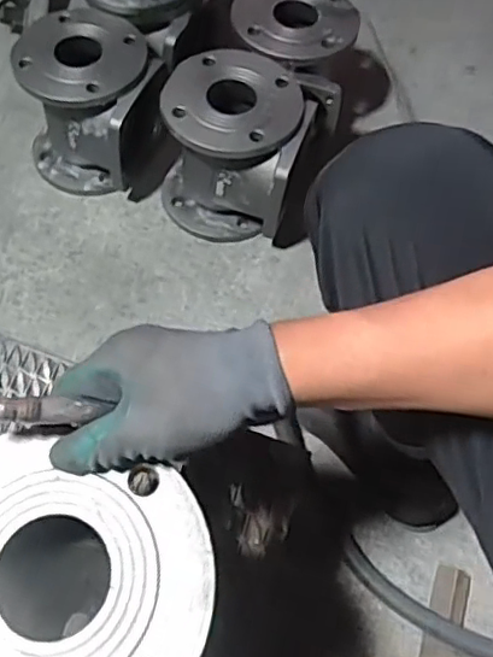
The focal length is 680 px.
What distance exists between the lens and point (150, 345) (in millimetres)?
398

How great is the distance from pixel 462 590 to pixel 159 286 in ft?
1.613

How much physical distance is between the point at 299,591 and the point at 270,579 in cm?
3.2

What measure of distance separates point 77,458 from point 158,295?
50.2 cm

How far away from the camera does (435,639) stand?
2.434ft

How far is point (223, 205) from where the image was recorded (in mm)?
921

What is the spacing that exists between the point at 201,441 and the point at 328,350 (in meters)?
0.087

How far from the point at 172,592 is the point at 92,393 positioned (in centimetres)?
31.8

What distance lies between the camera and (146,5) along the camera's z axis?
2.725ft

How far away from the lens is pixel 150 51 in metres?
0.893

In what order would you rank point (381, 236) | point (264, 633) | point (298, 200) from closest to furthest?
1. point (381, 236)
2. point (264, 633)
3. point (298, 200)

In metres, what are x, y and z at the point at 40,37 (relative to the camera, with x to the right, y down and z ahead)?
(-0.266, -0.374, 0.820)

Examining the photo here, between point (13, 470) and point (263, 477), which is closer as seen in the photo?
point (13, 470)

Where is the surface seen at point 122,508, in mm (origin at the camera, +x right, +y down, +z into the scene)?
(-74, 104, 405)

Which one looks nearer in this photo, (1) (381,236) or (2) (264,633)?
(1) (381,236)

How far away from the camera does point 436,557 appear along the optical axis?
31.32 inches

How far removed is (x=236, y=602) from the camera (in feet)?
2.474

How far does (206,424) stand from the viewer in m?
0.387

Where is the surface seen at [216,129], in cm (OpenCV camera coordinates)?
(-3.6, -23.8, 79.0)

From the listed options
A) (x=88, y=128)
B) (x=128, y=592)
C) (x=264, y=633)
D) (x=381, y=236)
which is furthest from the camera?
(x=88, y=128)

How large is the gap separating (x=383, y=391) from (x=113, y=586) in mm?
183

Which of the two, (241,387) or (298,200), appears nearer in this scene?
(241,387)

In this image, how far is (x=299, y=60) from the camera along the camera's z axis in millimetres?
848
